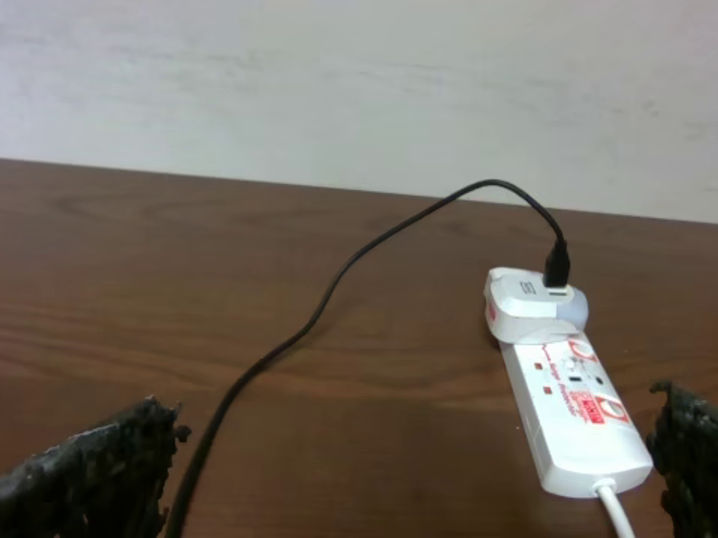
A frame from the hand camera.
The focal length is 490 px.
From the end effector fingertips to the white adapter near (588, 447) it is 21.5cm.
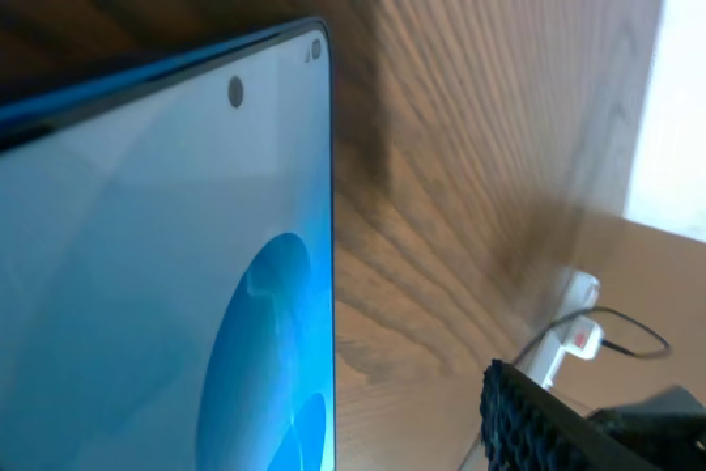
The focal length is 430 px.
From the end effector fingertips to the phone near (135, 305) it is 5.2cm.
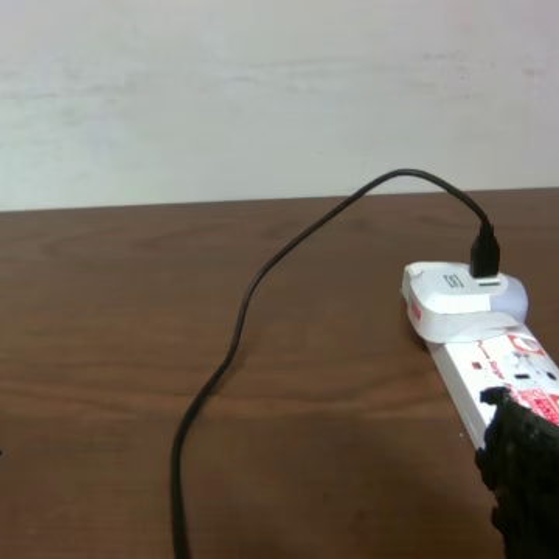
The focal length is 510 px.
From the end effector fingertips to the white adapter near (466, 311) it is 27.5cm.
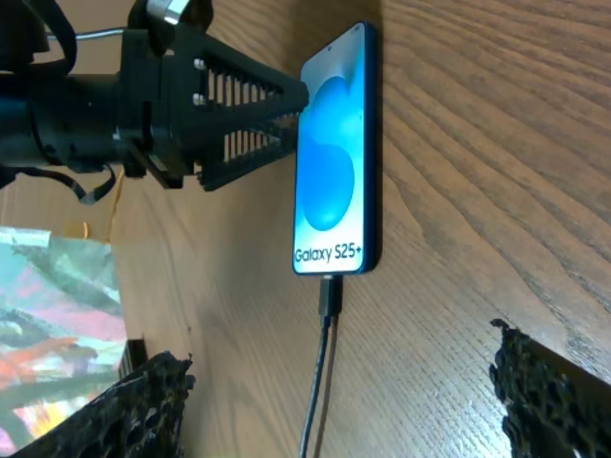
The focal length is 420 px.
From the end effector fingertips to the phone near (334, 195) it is 16.7cm.
